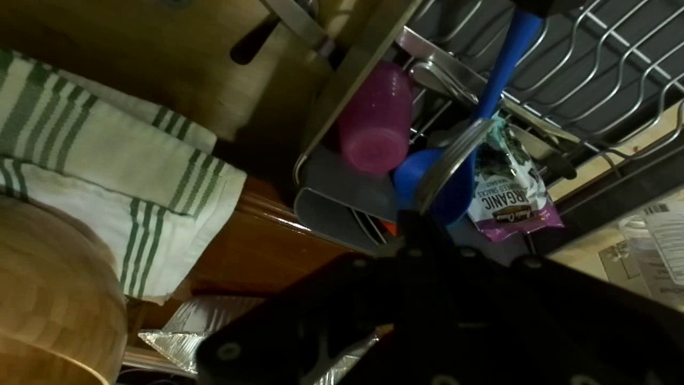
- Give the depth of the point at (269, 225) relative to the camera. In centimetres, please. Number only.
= 41.4
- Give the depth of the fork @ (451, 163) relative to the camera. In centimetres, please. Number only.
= 17.1
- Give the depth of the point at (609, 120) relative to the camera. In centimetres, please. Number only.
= 42.1
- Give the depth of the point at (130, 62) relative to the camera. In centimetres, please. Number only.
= 36.3
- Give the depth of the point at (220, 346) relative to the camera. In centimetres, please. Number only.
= 8.6
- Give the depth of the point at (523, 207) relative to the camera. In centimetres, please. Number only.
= 38.7
